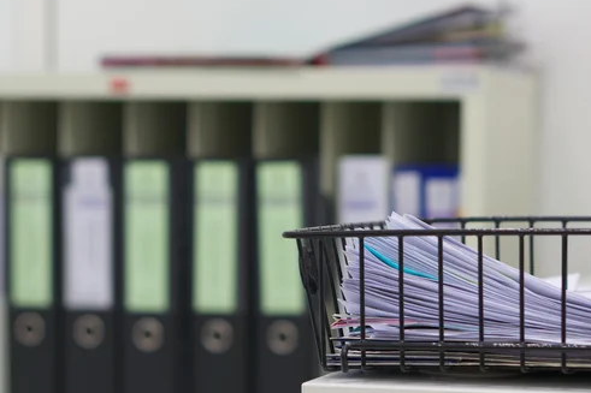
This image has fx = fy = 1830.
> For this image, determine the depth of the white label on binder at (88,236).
2.32 m.
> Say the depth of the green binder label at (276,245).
2.27 m.
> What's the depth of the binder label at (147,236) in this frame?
2.31 m.
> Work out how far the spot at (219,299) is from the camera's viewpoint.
2.30 m.
